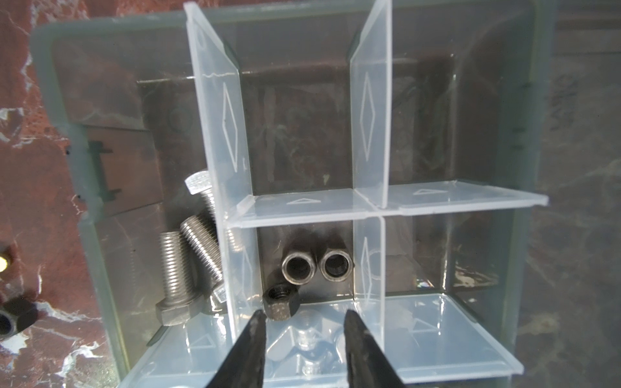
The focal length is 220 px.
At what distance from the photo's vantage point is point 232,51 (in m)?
0.105

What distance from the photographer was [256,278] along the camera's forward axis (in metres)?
0.132

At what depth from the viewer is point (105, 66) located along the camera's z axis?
10.2cm

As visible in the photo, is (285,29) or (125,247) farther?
(125,247)

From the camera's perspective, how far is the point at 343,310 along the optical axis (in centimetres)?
14.2

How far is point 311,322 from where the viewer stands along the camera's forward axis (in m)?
0.134

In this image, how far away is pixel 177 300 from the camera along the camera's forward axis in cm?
12.9

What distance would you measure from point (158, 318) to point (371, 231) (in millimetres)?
129

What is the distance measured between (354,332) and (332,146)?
0.093 m

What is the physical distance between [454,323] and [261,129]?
0.505 feet

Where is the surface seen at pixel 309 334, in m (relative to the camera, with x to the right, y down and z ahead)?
(0.003, 0.075, 0.125)

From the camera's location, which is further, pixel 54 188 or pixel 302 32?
pixel 54 188

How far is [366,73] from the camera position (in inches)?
3.84

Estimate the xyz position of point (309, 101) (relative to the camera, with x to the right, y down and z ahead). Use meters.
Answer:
(0.003, -0.052, 0.130)

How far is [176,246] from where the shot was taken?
130 millimetres

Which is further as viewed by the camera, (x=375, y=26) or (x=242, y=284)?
(x=242, y=284)

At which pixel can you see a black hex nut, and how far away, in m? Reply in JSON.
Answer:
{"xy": [280, 302], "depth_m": 0.132}

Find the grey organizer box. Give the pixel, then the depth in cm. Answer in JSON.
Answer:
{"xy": [90, 235], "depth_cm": 9.6}

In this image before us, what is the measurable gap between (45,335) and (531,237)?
1.149ft
